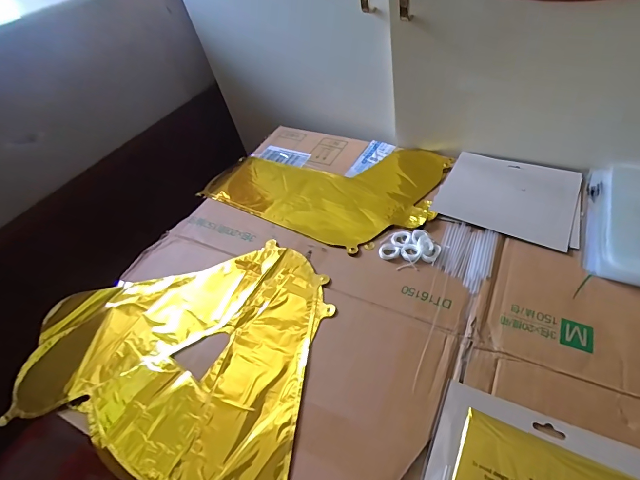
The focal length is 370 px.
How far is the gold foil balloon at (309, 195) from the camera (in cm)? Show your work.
Opposite edges: (198, 194), (440, 181)
True size: about 42.0 cm
Apparent size = sqrt((440 - 198)^2 + (194 - 181)^2) = 242 px
Depth = focal length * true size / apparent size = 370 * 42.0 / 242 = 64.2 cm
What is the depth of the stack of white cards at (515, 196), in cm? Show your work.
Opposite edges: (442, 183), (575, 216)
True size: about 21.0 cm
Apparent size = sqrt((575 - 442)^2 + (216 - 183)^2) = 137 px
Depth = focal length * true size / apparent size = 370 * 21.0 / 137 = 56.7 cm
